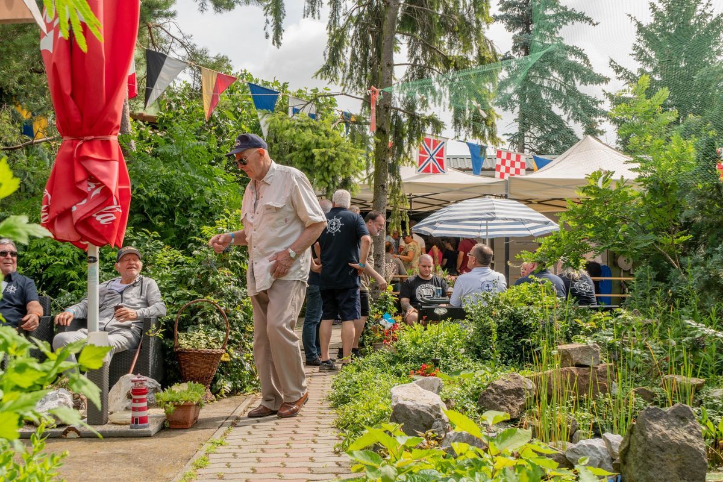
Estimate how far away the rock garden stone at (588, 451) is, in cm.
297.7
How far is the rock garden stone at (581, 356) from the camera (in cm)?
403.9
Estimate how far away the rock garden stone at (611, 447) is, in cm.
302.7
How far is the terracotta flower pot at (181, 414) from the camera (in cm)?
457.4
